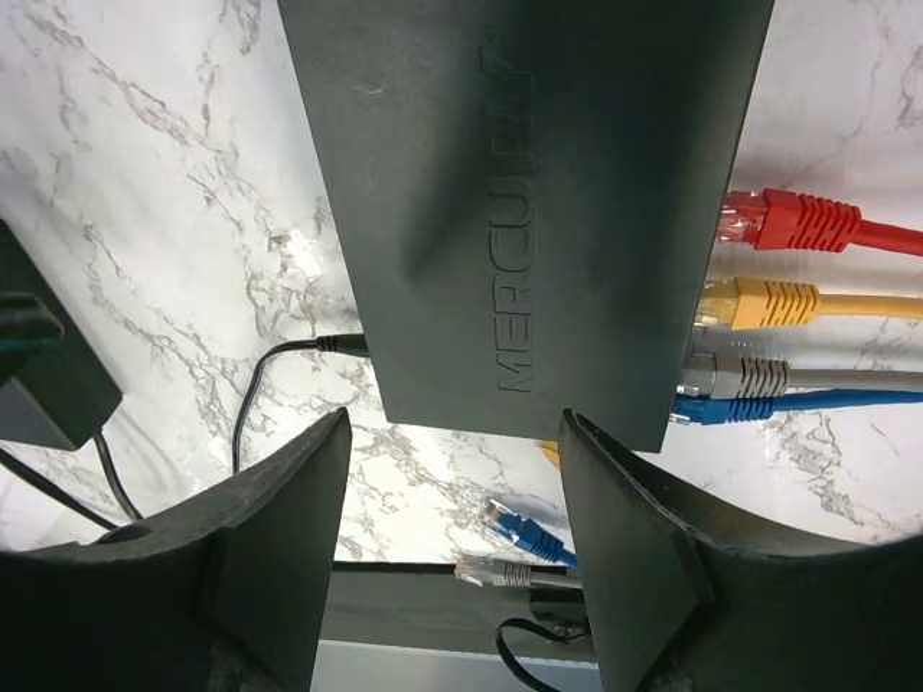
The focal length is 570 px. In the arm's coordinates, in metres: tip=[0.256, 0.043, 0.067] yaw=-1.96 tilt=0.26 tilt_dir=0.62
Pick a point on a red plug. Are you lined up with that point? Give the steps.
Red plug: at (786, 221)
Where the gripper would land: (477, 338)
Error right in the picture ≈ 0.075 m
Error up in the picture ≈ 0.046 m
Picture right, in the arm's axes = (cos(yaw), sin(yaw)) = (cos(-1.96), sin(-1.96)) = (-0.379, -0.925)
Picture up, in the arm's axes = (-sin(yaw), cos(yaw)) = (0.925, -0.379)
Move = error right × picture right + error up × picture up = 0.075 × (-0.379, -0.925) + 0.046 × (0.925, -0.379) = (0.014, -0.087) m
Target = tip + move = (0.256, 0.043) + (0.014, -0.087) = (0.270, -0.044) m
Distance to move = √(0.014² + (-0.087)²) = 0.088 m
Lined up (within 0.02 m)? 0.088 ≥ 0.02, so no
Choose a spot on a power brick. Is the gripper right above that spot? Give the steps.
Power brick: at (56, 389)
Where the gripper would land: (477, 338)
Error right in the picture ≈ -0.191 m
Error up in the picture ≈ -0.066 m
Picture right, in the arm's axes = (cos(yaw), sin(yaw)) = (cos(-1.96), sin(-1.96)) = (-0.379, -0.925)
Picture up, in the arm's axes = (-sin(yaw), cos(yaw)) = (0.925, -0.379)
Move = error right × picture right + error up × picture up = -0.191 × (-0.379, -0.925) + (-0.066) × (0.925, -0.379) = (0.011, 0.202) m
Target = tip + move = (0.256, 0.043) + (0.011, 0.202) = (0.267, 0.245) m
Distance to move = √(0.011² + 0.202²) = 0.202 m
Lined up (within 0.02 m)? 0.202 ≥ 0.02, so no
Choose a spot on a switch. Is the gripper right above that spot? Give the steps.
Switch: at (532, 188)
Where the gripper would land: (477, 338)
Error right in the picture ≈ 0.013 m
Error up in the picture ≈ 0.052 m
Picture right, in the arm's axes = (cos(yaw), sin(yaw)) = (cos(-1.96), sin(-1.96)) = (-0.379, -0.925)
Picture up, in the arm's axes = (-sin(yaw), cos(yaw)) = (0.925, -0.379)
Move = error right × picture right + error up × picture up = 0.013 × (-0.379, -0.925) + 0.052 × (0.925, -0.379) = (0.043, -0.032) m
Target = tip + move = (0.256, 0.043) + (0.043, -0.032) = (0.299, 0.011) m
Distance to move = √(0.043² + (-0.032)²) = 0.054 m
Lined up (within 0.02 m)? 0.054 ≥ 0.02, so no
